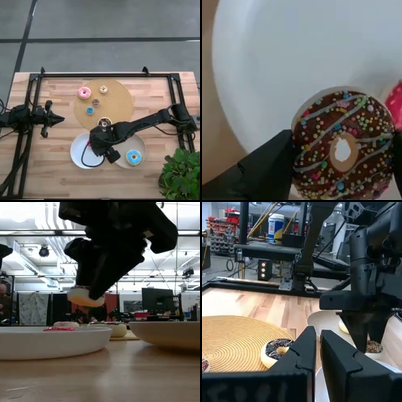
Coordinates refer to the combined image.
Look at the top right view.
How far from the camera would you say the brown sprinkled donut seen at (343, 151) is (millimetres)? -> 98 mm.
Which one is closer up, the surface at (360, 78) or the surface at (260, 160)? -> The surface at (260, 160).
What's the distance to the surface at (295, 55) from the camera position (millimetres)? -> 171 mm.
